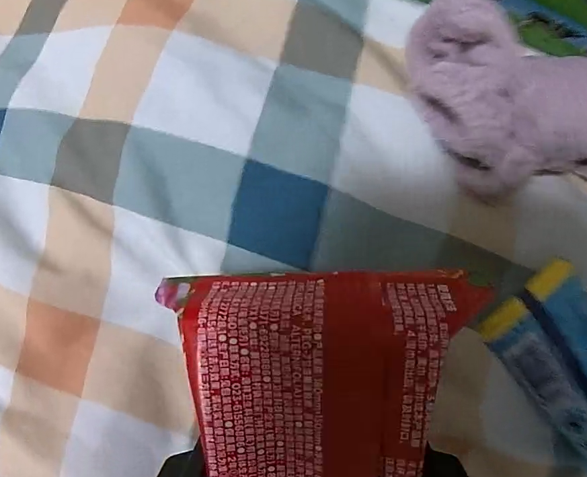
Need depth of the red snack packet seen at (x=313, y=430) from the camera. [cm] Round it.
approximately 8 centimeters
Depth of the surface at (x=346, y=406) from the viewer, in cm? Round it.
approximately 8 centimeters
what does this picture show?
a red packet covered in small pale print is at the bottom of the view, above a checked cloth with a few other items on it.
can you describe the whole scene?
a cloth with white, peach and blue-grey checks fills most of the view. a shiny red packet with rows of tiny print is in front at the bottom, with dark gripper tips just visible on either side of it. a fuzzy pinkish-purple item is at the top right, and a blue and yellow item is at the right edge.
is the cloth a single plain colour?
no, it's checked
